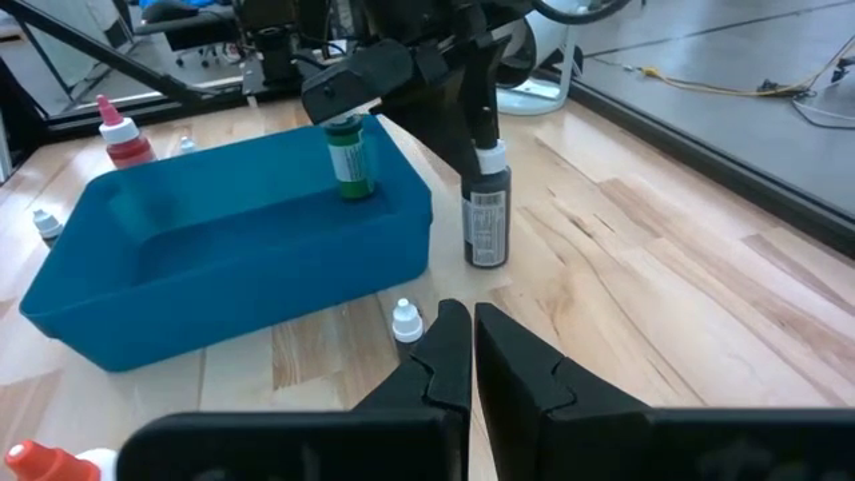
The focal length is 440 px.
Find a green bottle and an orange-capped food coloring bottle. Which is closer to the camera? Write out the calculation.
Green bottle: pixel (342, 131), depth ≈ 38.2 cm
Orange-capped food coloring bottle: pixel (34, 461), depth ≈ 11.5 cm
Compare the depths: 11.5 < 38.2
Answer: orange-capped food coloring bottle
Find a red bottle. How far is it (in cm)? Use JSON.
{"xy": [128, 147], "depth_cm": 39.3}
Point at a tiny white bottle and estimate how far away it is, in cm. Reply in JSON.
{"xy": [408, 325], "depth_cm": 25.0}
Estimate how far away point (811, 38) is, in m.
3.155
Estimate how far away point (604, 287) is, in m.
0.307
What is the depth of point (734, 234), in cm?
33.8
